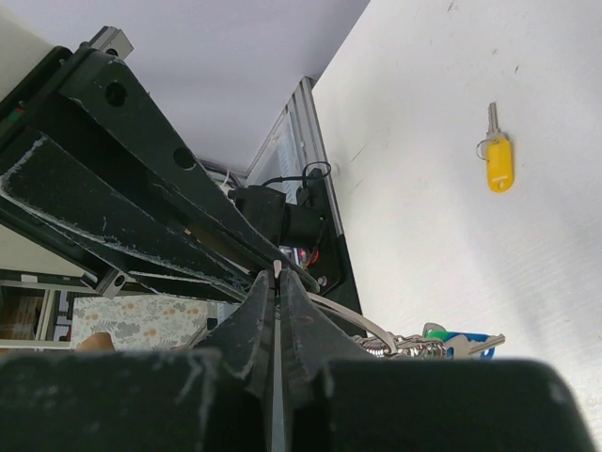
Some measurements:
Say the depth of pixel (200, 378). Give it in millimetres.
31 millimetres or so.
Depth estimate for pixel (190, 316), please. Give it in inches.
99.3 inches, roughly.
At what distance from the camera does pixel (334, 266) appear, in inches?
About 21.6 inches.
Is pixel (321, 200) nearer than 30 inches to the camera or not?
yes
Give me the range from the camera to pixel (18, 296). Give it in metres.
2.462 metres.
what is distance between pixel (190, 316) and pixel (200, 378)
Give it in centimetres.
My estimate is 264.4 centimetres.
